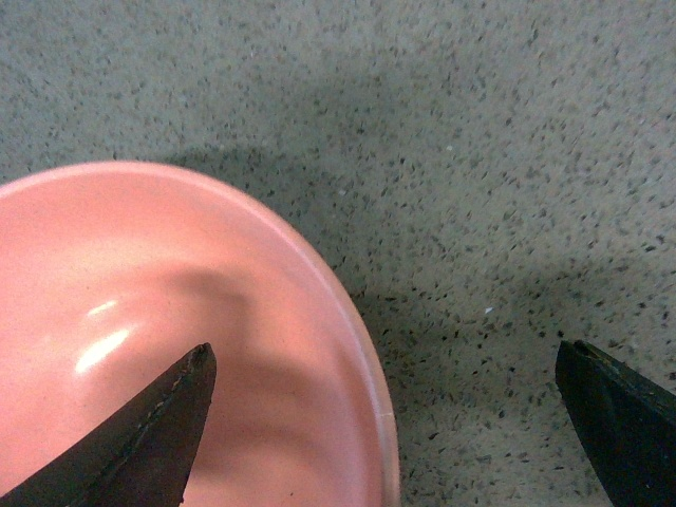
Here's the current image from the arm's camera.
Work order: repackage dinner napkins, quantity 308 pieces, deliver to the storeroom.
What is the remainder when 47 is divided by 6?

The remainder is 5, since 6 times 7 is 42.

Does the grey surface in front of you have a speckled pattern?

Yes, it's speckled.

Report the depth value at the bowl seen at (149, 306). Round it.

6 inches

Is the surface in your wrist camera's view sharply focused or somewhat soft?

It looks somewhat soft and slightly blurred.

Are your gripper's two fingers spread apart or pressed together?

They are spread apart, with a wide gap between them.

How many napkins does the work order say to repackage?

308 pieces

